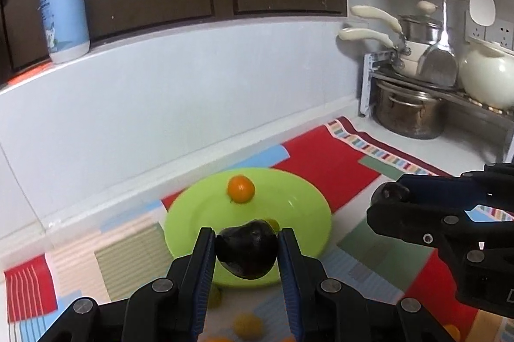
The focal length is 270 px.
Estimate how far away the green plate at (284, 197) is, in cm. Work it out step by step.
Actual size ≈ 22.2 cm
Edges: (168, 212), (330, 212)
Size in the image = 330 − 168 = 162 px
Distance = focal length × actual size ÷ size in the image = 270 × 22.2 ÷ 162 = 37.0 cm
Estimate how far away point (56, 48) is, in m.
0.24
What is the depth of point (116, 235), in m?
0.34
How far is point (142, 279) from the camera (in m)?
0.29
